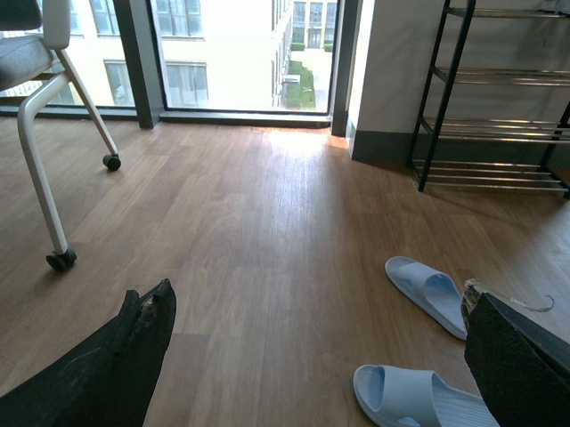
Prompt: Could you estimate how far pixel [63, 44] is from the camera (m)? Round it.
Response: 0.80 m or so.

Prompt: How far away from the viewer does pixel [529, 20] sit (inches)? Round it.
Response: The camera is 42 in from pixel [529, 20].

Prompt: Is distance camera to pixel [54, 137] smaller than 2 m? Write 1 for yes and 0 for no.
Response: 1

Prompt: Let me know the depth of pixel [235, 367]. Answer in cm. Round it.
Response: Approximately 62 cm.

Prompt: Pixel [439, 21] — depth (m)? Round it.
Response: It's about 1.08 m away.

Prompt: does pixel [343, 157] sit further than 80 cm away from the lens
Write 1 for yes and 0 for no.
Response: 1

